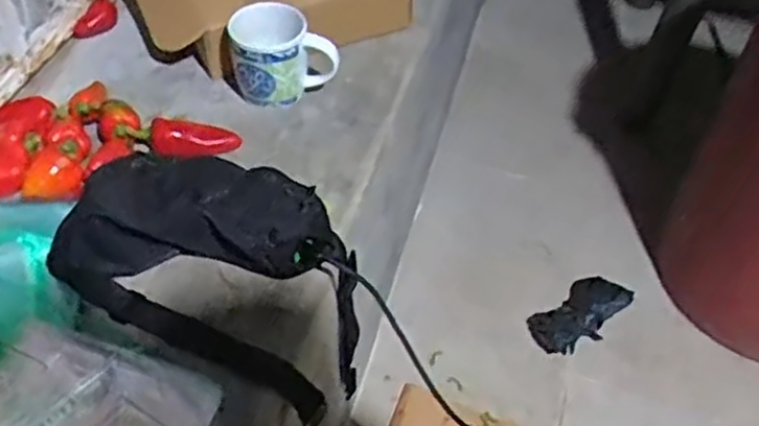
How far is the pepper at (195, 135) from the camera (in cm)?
77.5
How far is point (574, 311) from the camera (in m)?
1.16
